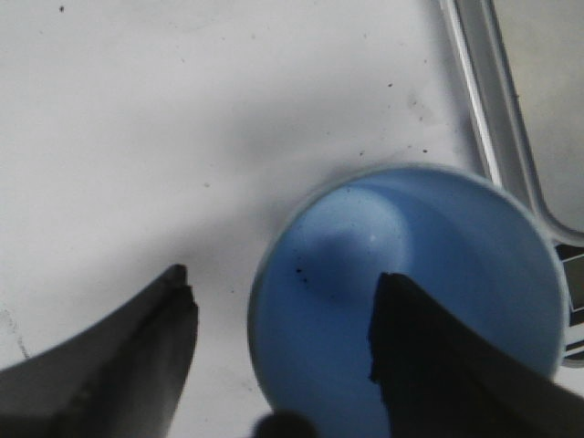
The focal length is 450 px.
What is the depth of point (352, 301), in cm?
18.0
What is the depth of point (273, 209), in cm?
18.3
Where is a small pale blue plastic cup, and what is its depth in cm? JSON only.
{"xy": [432, 224], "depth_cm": 16.0}
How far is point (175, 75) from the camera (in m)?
0.18
